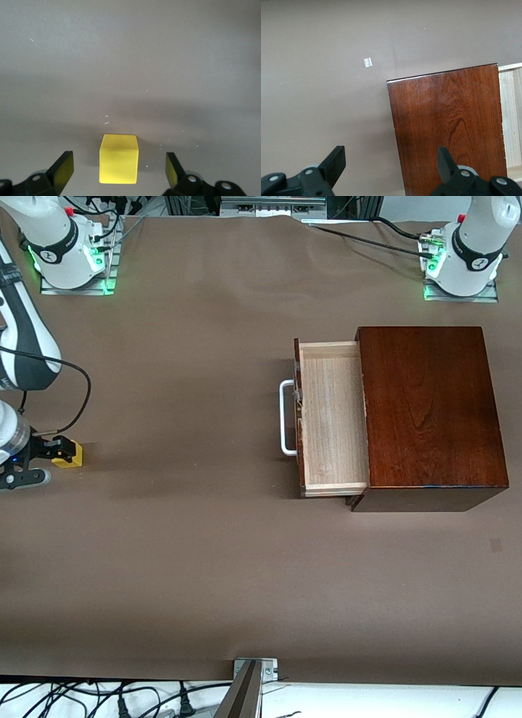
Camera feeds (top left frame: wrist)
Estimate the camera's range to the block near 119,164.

20.1 centimeters

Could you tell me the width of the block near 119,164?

4.9 centimeters

